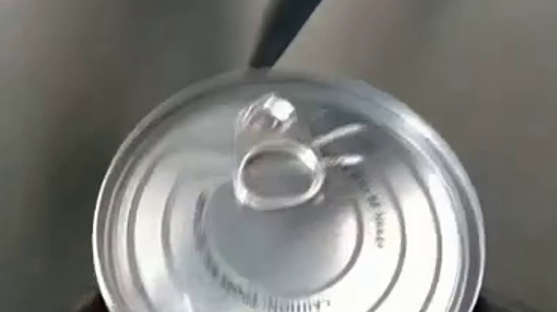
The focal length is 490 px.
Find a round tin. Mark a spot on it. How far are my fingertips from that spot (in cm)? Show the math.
Where the fingertips would meet: pixel (286, 306), depth ≈ 11.0 cm
Round tin: pixel (289, 224), depth ≈ 9.8 cm
Ahead = object depth − fingertip depth = 9.8 − 11.0 = -1.2 cm
Right of the fingertips ≈ -0.1 cm
Down from the fingertips ≈ -1.8 cm
Distance = √(ahead² + right² + down²) = √((-1.2)² + (-0.1)² + (-1.8)²) = 2.2 cm
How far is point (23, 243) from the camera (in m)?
0.141
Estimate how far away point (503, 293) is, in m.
0.147
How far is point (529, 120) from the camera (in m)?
0.178
